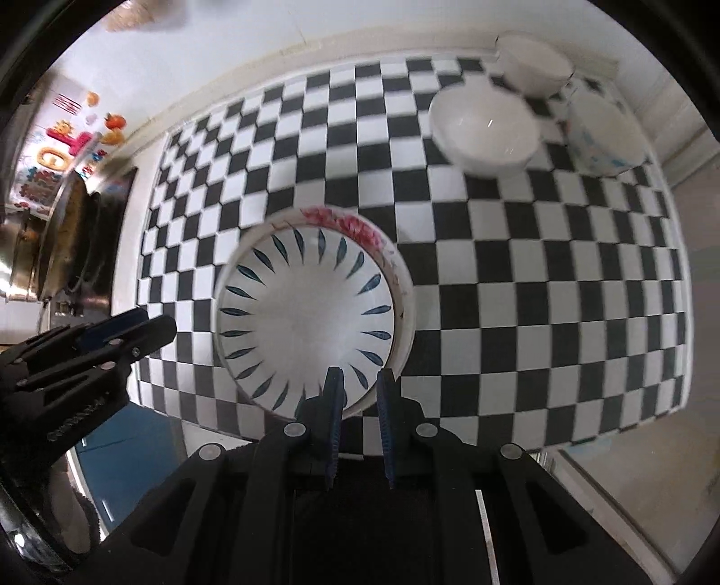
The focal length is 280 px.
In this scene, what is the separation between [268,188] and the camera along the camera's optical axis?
0.307 meters

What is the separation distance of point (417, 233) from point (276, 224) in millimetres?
138

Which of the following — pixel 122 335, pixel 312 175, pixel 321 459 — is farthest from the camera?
pixel 312 175

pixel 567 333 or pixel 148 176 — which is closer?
pixel 567 333

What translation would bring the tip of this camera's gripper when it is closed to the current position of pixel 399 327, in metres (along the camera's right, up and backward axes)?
(0.030, 0.020, -0.088)

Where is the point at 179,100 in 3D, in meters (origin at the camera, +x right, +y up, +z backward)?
(-0.340, 0.387, -0.329)

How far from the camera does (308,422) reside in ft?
0.277

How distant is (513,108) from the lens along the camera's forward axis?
198mm

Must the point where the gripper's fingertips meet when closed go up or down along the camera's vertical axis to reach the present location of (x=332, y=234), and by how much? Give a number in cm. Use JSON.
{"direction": "up", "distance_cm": 10.1}

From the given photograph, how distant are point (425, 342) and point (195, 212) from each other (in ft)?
1.158

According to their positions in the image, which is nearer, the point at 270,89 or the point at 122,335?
the point at 122,335

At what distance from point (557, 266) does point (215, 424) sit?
438 mm

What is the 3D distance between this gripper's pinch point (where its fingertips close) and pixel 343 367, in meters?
0.118

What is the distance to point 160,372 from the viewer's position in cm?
33.1

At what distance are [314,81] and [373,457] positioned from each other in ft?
1.644

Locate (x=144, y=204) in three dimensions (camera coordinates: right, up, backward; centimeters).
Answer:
(-40.2, 19.1, -37.6)

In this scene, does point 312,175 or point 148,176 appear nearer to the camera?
point 312,175

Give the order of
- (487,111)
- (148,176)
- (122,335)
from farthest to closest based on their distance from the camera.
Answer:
(148,176) > (487,111) > (122,335)

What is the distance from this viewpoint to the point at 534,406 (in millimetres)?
225

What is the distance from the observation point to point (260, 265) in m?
0.264

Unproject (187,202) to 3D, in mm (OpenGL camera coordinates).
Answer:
(-262, 158, -341)

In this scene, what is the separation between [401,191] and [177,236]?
321mm

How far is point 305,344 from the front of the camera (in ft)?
0.865

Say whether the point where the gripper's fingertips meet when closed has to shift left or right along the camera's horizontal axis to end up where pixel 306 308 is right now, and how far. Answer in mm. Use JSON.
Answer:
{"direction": "left", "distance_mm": 54}

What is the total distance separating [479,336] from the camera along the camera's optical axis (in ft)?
0.801

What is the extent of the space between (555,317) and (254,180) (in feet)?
1.257

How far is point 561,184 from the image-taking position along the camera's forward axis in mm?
231
